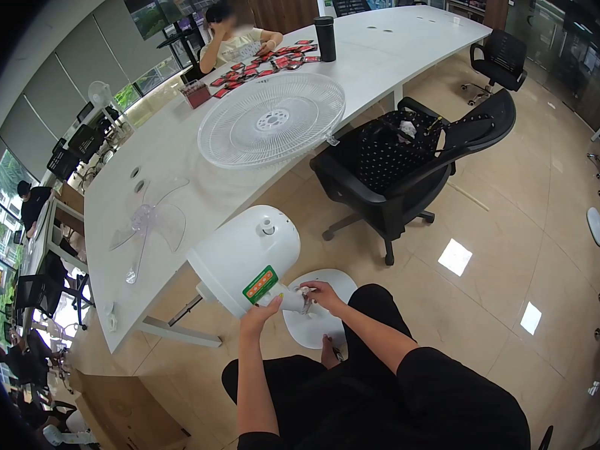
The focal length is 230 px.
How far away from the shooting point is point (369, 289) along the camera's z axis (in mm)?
709

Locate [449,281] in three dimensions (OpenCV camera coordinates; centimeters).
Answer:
(81.6, 31.3, 104.1)

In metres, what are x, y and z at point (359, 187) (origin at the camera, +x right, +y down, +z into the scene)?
(0.185, -0.119, 0.699)

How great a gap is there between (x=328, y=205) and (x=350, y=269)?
1.484ft

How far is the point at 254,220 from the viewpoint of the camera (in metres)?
0.291

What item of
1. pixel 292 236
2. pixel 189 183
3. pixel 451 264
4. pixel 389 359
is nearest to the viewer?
pixel 292 236

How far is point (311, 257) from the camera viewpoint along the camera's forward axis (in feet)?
4.074

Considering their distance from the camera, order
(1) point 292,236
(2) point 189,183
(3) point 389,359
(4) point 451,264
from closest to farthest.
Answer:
(1) point 292,236 → (3) point 389,359 → (2) point 189,183 → (4) point 451,264

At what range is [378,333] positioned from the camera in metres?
0.439

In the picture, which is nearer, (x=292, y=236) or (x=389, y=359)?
(x=292, y=236)

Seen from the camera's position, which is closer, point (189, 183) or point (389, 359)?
point (389, 359)

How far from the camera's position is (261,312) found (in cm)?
39.6

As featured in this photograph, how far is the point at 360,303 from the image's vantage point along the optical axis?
69.1 cm

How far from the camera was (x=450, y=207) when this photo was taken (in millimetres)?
1196

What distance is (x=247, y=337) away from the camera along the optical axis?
1.294 feet

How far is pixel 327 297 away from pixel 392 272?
661 mm

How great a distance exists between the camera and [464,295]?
991 millimetres

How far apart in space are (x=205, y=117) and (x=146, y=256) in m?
0.470

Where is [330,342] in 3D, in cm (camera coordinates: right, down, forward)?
(13.6, 55.5, 97.9)

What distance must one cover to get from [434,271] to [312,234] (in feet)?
2.396

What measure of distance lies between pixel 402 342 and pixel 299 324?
2.482ft

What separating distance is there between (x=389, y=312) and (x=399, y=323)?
0.192 feet
